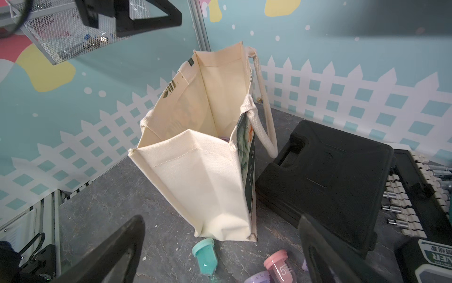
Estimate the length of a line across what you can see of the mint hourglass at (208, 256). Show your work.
True size ≈ 3.4 cm
Opposite edges: (197, 259), (215, 255)
Size in the image = √((215 − 197)² + (259 − 255)²) = 18 px
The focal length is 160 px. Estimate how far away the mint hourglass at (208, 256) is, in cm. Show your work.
Depth = focal length × true size ÷ size in the image = 160 × 3.4 ÷ 18 = 30.2 cm
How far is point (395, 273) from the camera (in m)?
0.24
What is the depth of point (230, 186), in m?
0.21
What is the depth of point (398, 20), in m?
0.31
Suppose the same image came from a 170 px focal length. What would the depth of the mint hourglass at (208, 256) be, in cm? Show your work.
Depth = focal length × true size ÷ size in the image = 170 × 3.4 ÷ 18 = 32.1 cm
